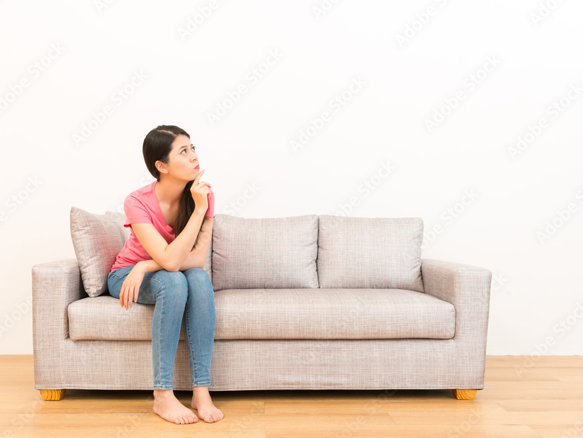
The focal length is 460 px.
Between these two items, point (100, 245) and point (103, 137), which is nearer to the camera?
point (100, 245)

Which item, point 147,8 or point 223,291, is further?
point 147,8

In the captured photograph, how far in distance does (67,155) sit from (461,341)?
90.2 inches

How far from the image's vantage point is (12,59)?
2630 millimetres

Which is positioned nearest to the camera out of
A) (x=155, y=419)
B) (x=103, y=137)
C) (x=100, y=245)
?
(x=155, y=419)

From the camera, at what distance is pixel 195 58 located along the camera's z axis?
2701 mm

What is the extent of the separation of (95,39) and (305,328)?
6.74 ft

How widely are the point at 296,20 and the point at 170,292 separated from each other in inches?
72.2

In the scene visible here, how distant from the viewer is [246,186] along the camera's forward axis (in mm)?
2732

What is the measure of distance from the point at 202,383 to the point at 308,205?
1319mm

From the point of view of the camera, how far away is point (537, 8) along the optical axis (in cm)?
281

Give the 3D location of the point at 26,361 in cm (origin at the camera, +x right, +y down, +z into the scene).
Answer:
(-143, 77, 248)

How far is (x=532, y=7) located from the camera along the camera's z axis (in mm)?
2808

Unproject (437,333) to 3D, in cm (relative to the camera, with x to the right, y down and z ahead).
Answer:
(60, 47, 193)

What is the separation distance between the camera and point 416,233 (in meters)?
2.48

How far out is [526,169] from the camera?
282 cm

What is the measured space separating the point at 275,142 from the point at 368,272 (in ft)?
3.10

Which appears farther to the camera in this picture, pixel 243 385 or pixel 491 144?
pixel 491 144

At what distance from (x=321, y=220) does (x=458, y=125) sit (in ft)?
3.44

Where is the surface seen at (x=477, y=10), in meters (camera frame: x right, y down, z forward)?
(1.11, -1.24, 2.79)

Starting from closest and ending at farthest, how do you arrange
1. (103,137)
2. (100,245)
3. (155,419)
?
(155,419), (100,245), (103,137)

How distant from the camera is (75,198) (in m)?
2.67

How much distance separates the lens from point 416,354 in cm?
193
